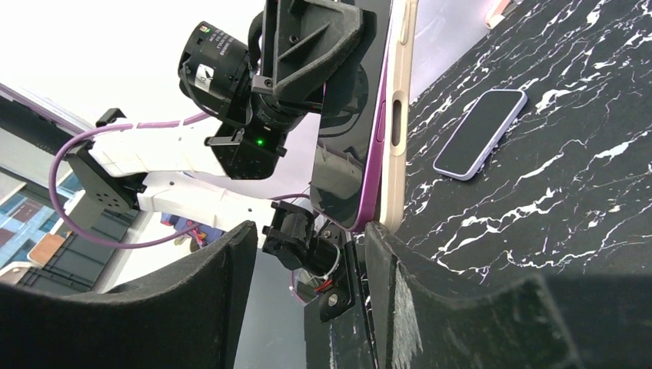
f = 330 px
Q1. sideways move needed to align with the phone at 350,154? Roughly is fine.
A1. My estimate is 20 millimetres right.

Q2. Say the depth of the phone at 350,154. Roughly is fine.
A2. It's roughly 160 millimetres from the lens.

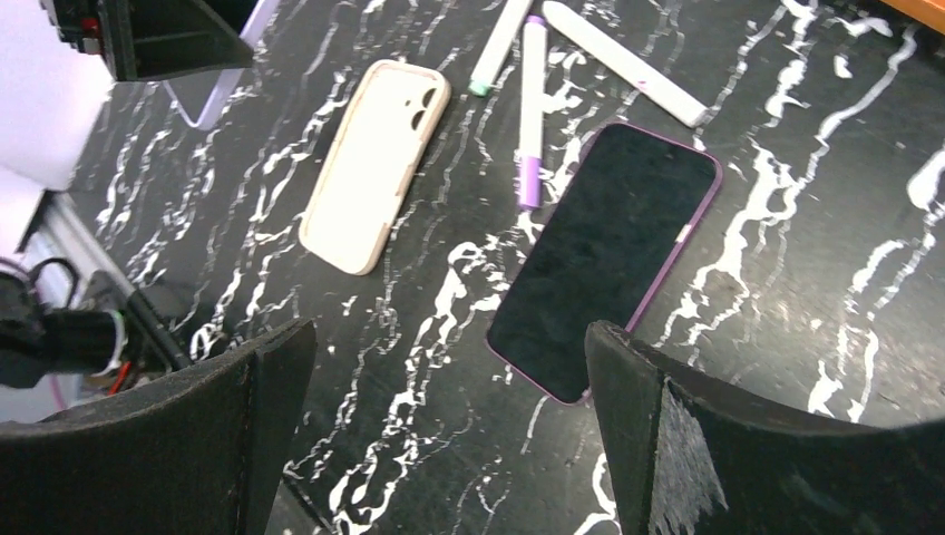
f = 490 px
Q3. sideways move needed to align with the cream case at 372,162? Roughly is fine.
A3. My estimate is 62 millimetres left.

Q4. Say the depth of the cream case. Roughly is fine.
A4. It's roughly 350 millimetres from the lens.

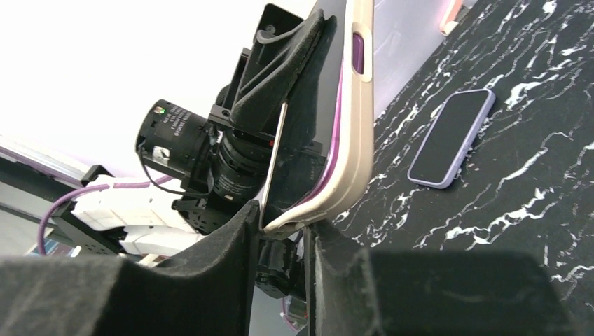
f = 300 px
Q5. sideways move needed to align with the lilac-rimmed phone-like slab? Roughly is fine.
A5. My estimate is 225 millimetres right.

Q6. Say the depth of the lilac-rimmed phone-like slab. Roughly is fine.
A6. It's roughly 419 millimetres from the lens.

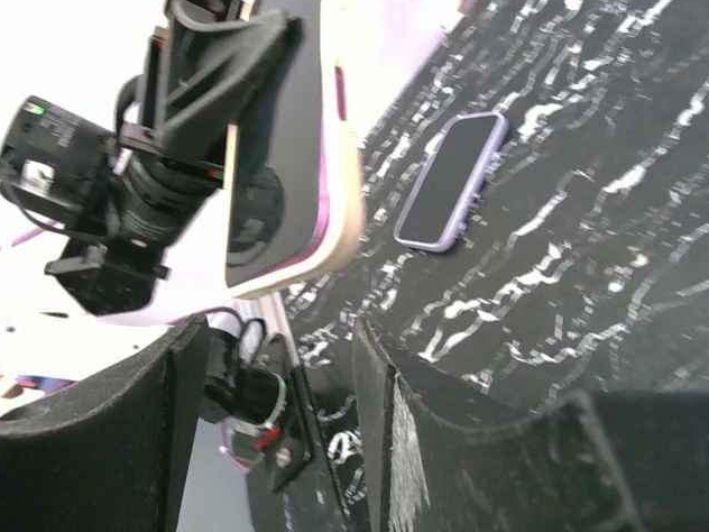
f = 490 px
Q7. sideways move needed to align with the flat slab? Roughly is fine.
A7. My estimate is 159 millimetres right.

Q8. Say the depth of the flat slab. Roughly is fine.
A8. It's roughly 491 millimetres from the lens.

